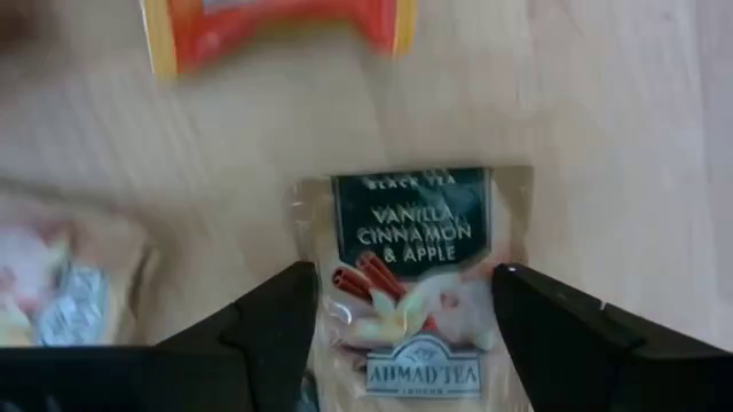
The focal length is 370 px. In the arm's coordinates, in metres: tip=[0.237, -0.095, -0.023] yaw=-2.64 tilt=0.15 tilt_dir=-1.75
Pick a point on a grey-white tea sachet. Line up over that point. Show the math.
Grey-white tea sachet: at (415, 285)
Going straight down, the gripper lands at: (405, 269)
Error right in the image: about 0.000 m
Error up in the image: about 0.000 m
Image right, in the arm's axes = (cos(yaw), sin(yaw)) = (cos(-2.64), sin(-2.64)) = (-0.877, -0.481)
Image up, in the arm's axes = (-sin(yaw), cos(yaw)) = (0.481, -0.877)
Move = error right * image right + error up * image up = 0.000 * (-0.877, -0.481) + 0.000 * (0.481, -0.877) = (0.000, 0.000) m
Target = tip + move = (0.237, -0.095) + (0.000, 0.000) = (0.237, -0.095) m
Length of the move = sqrt(0.000^2 + 0.000^2) = 0.000 m
Lined up to begin with (within 0.02 m)? 0.000 < 0.02, so yes
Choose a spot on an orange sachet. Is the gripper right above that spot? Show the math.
Orange sachet: at (229, 21)
Going straight down, the gripper lands at: (405, 269)
Error right in the image: about -0.042 m
Error up in the image: about 0.063 m
Image right, in the arm's axes = (cos(yaw), sin(yaw)) = (cos(-2.64), sin(-2.64)) = (-0.877, -0.481)
Image up, in the arm's axes = (-sin(yaw), cos(yaw)) = (0.481, -0.877)
Move = error right * image right + error up * image up = -0.042 * (-0.877, -0.481) + 0.063 * (0.481, -0.877) = (0.067, -0.035) m
Target = tip + move = (0.237, -0.095) + (0.067, -0.035) = (0.304, -0.130) m
Length of the move = sqrt(0.067^2 + (-0.035)^2) = 0.076 m
Lined up (within 0.02 m)? 0.076 >= 0.02, so no
